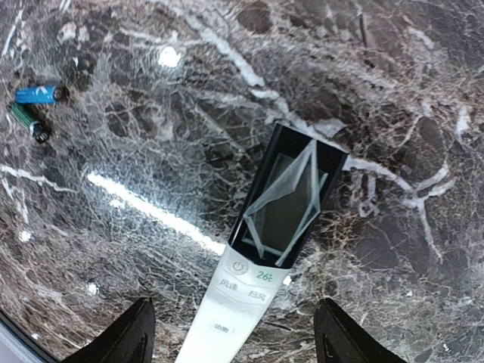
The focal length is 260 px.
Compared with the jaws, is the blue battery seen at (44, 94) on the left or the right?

For the blue battery seen at (44, 94), it's left.

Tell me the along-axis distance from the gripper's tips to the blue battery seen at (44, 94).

64 mm forward.

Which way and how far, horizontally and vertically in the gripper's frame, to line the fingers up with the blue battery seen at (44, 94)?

Shift 111 mm left and 83 mm up.

